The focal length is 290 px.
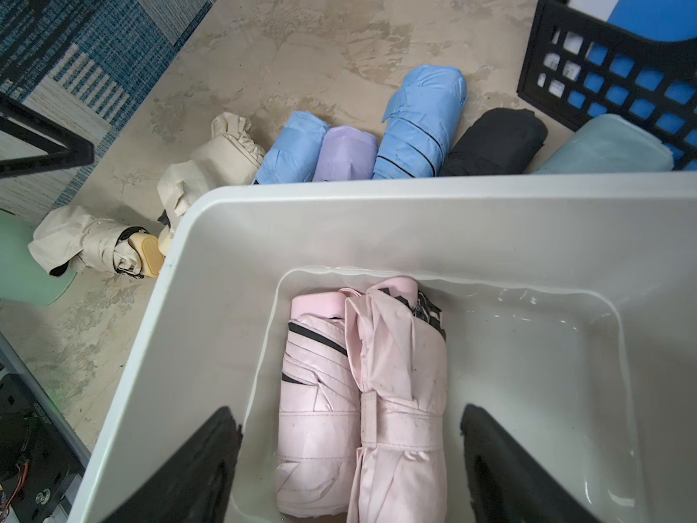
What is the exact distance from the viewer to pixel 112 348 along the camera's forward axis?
374 millimetres

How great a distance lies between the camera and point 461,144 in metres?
0.286

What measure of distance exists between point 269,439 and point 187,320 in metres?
0.123

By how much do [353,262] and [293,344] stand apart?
0.085 meters

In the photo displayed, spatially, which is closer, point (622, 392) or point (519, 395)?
point (622, 392)

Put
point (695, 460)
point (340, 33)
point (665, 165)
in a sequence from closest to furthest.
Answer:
1. point (695, 460)
2. point (665, 165)
3. point (340, 33)

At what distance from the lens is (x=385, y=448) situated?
18.8 cm

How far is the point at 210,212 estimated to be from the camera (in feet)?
0.644

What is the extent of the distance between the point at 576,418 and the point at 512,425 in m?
0.043

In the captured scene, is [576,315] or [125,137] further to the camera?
[125,137]

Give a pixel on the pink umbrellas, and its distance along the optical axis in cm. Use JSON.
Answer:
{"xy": [320, 406], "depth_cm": 22.6}

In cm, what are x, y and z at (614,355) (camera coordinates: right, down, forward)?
(16.9, 5.6, 18.7)

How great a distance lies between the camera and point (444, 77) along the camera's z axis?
12.06 inches

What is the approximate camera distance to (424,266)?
0.228m

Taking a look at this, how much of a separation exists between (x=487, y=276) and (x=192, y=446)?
0.207 m

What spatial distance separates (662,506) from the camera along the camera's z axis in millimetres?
142

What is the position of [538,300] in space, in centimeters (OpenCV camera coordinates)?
(14.9, 2.8, 23.0)

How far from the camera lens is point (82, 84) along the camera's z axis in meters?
0.536
